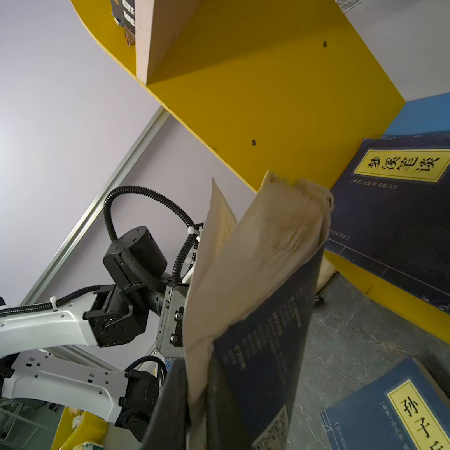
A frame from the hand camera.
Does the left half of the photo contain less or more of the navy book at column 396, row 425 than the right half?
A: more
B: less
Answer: B
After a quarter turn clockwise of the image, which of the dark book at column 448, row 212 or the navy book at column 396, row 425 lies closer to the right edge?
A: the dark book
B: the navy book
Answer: A
